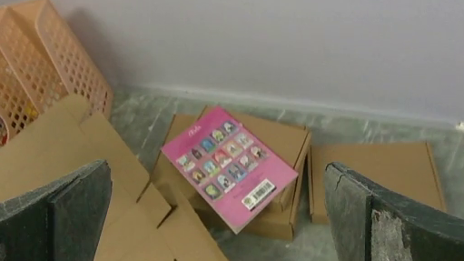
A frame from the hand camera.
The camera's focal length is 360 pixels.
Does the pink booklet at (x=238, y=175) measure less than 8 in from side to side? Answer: yes
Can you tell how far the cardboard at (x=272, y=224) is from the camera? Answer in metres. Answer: around 0.552 m
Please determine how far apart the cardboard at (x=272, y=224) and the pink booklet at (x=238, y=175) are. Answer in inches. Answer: around 3.6 in
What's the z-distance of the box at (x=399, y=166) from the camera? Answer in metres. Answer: around 0.582 m
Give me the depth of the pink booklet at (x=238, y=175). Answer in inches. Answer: around 21.8 in
